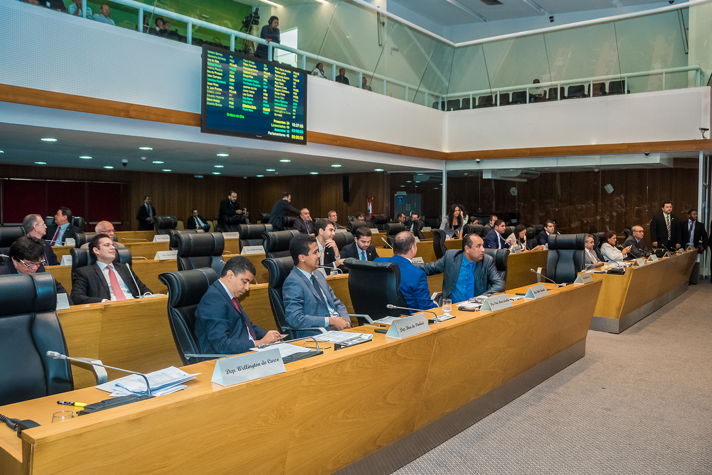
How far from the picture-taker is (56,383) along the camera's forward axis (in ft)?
7.75

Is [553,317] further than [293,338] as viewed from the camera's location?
Yes

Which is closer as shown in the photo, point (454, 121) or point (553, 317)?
point (553, 317)

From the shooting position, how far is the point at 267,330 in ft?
14.8

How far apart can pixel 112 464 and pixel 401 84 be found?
425 inches

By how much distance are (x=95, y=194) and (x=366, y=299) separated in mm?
13389

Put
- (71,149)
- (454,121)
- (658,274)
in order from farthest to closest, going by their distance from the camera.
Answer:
(454,121), (71,149), (658,274)

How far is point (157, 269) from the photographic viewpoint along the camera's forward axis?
229 inches

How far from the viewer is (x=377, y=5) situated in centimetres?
1429

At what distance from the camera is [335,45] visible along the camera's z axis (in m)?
9.64

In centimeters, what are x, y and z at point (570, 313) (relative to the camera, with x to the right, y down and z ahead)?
(188, 67, 449)

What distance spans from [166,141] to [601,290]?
620 cm

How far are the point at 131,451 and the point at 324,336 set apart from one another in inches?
49.5

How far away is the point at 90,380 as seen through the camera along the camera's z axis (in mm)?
3306

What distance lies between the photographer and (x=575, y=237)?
6885 millimetres

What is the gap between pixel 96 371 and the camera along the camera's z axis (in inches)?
96.9

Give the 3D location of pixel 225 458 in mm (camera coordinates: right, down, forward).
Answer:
(-467, 789, 1828)

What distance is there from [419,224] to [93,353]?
9.11 metres

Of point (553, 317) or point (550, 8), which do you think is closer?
point (553, 317)

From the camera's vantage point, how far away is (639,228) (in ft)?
27.3

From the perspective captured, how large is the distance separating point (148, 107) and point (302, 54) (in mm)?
3146

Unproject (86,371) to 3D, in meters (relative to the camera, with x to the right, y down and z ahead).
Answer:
(-1.72, 0.85, 3.25)

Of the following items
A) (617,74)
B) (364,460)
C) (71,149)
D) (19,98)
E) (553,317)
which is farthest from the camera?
(617,74)
